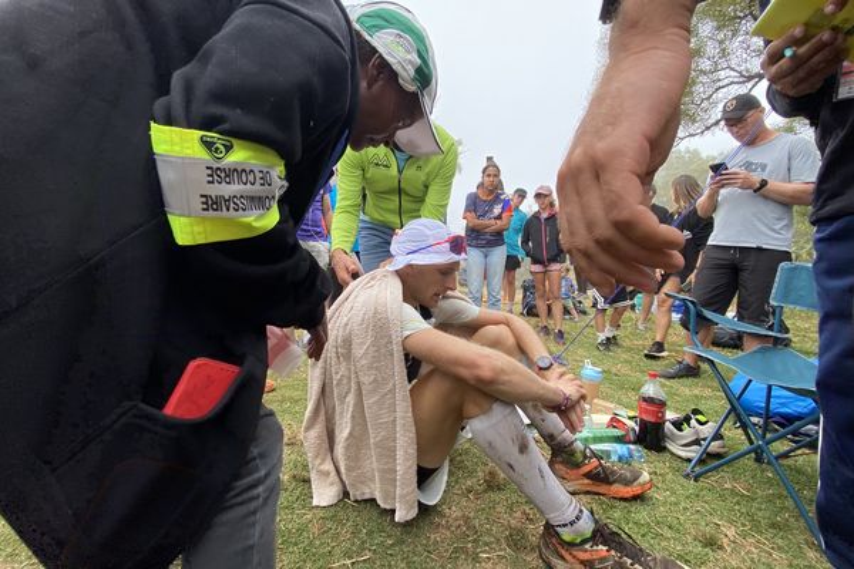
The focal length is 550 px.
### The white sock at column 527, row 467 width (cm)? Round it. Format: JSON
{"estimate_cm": 10}

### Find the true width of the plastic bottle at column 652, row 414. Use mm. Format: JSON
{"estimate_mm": 101}

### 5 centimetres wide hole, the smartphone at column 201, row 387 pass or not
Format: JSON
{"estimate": false}

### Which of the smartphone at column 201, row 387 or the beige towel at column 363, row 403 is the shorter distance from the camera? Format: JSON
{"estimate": "smartphone"}

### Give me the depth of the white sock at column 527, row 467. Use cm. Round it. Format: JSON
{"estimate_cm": 137}

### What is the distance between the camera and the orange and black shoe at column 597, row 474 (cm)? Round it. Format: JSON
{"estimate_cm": 165}

